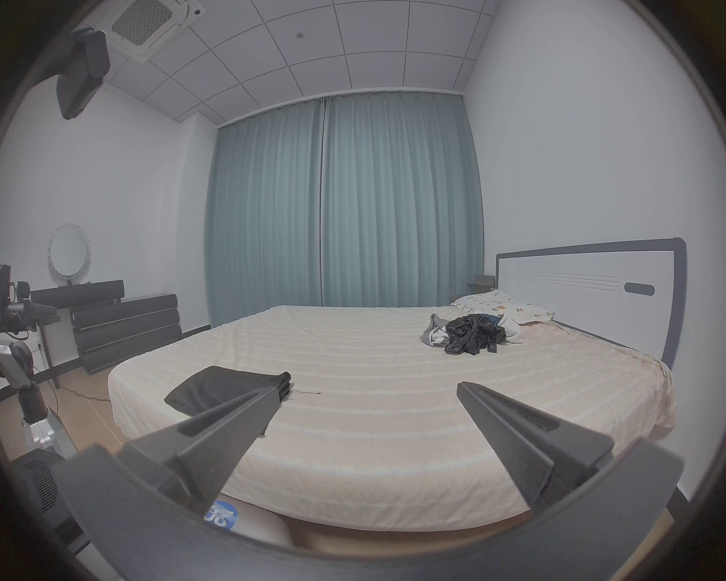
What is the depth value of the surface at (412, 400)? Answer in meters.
0.439 m.

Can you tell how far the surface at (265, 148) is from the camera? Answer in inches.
75.6 in.

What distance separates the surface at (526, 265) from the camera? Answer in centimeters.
114.3 cm.

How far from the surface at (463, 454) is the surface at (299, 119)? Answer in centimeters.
299.3 cm.

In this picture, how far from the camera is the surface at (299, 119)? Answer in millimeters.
1836 mm.

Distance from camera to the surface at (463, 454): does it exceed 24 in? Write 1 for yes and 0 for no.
0

